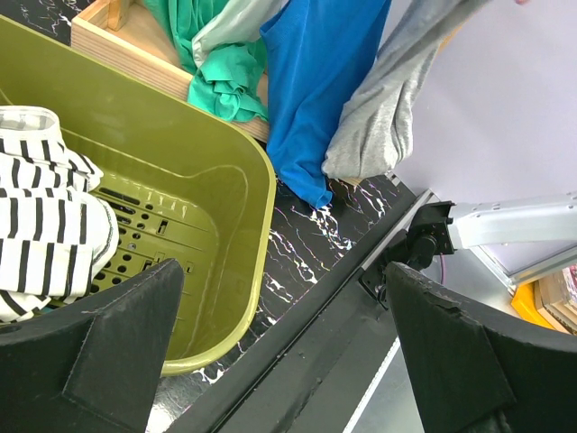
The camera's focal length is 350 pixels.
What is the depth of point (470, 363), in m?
0.08
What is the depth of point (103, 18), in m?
0.60
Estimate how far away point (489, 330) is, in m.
0.08
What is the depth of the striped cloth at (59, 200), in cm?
34.8
